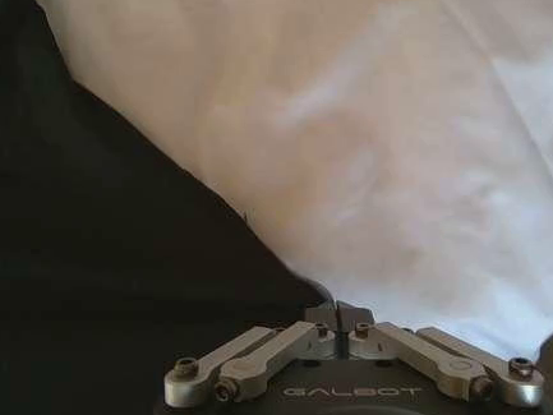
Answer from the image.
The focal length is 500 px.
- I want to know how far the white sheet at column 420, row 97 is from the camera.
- ~26.4 cm.
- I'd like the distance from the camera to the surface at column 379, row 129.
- ~26.4 cm.
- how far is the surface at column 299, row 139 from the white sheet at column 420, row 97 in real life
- ~6.9 cm.
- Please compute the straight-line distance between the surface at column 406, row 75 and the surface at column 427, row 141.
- ~3.9 cm.
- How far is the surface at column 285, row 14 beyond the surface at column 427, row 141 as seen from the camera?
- ~4.3 cm.
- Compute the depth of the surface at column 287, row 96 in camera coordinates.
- ~28.3 cm.
